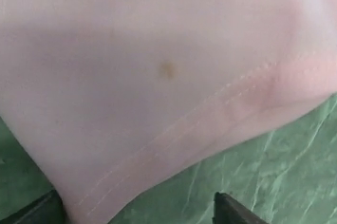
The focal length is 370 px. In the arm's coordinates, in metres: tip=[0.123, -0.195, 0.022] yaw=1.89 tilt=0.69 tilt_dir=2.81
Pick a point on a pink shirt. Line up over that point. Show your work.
Pink shirt: pixel (154, 38)
Spot straight below the gripper: (125, 186)
Offset right in the image ≈ 0.012 m
Offset up in the image ≈ 0.060 m
Image right, in the arm's axes = (cos(yaw), sin(yaw)) = (cos(1.89), sin(1.89)) = (-0.314, 0.949)
Image up, in the arm's axes = (-sin(yaw), cos(yaw)) = (-0.949, -0.314)
Move = offset right * image right + offset up * image up = 0.012 * (-0.314, 0.949) + 0.060 * (-0.949, -0.314) = (-0.061, -0.007) m
New position = tip + move = (0.123, -0.195) + (-0.061, -0.007) = (0.062, -0.202) m
Distance to move = sqrt((-0.061)^2 + (-0.007)^2) = 0.061 m
Already lined up (within 0.02 m)? 0.061 >= 0.02, so no
